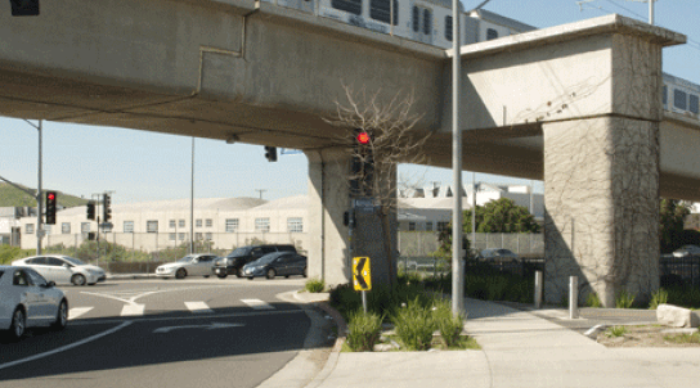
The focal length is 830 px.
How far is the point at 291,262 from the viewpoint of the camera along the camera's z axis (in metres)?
43.3

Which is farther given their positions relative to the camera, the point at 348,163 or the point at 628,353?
the point at 348,163

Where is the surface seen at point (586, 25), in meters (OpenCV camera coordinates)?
(5.73, -4.11, 20.17)

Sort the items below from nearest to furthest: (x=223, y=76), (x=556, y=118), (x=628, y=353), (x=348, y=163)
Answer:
1. (x=628, y=353)
2. (x=223, y=76)
3. (x=556, y=118)
4. (x=348, y=163)

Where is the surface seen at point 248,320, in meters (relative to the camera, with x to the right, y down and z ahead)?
(-2.40, 3.02, 19.82)

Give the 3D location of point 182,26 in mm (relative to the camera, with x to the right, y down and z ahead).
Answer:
(-3382, -3383, 16993)

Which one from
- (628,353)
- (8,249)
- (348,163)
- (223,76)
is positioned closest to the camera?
(628,353)

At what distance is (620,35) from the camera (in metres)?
20.2

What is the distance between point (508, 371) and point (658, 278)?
37.9 ft

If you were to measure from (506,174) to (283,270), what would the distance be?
12405 mm

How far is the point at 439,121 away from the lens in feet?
77.5

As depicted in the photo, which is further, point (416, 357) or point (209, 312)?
point (209, 312)

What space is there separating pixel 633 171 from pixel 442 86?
19.5 ft

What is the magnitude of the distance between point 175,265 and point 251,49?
29.1 meters

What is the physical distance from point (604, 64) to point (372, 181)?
6.66 metres

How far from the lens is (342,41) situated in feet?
67.8

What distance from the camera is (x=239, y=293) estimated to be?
30.2 metres

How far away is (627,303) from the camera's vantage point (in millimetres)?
19796

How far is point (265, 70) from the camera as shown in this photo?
18.7 m

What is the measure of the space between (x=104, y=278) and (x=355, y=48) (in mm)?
25039

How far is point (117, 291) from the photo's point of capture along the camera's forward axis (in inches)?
1336

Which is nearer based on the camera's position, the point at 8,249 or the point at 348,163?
the point at 348,163

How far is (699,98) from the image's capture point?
3431 centimetres
